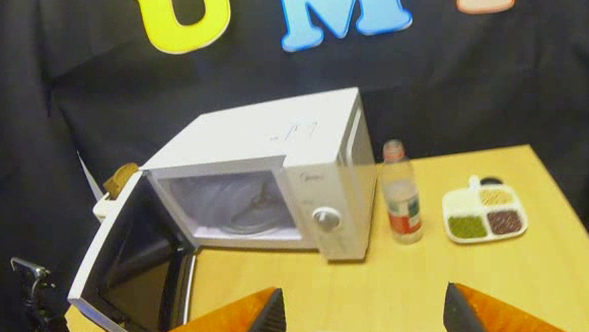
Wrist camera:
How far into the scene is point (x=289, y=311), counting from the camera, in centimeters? 51.1 cm.
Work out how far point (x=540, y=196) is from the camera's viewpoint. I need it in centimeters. It's roughly 55.4 cm from the lens.
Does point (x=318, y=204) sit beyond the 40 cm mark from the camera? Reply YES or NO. YES
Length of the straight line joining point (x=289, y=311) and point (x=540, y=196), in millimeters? Approximately 564 mm.
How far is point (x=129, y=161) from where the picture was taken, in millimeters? I'd estimate 1111 mm.
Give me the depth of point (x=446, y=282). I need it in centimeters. Looks like 46.6 cm.
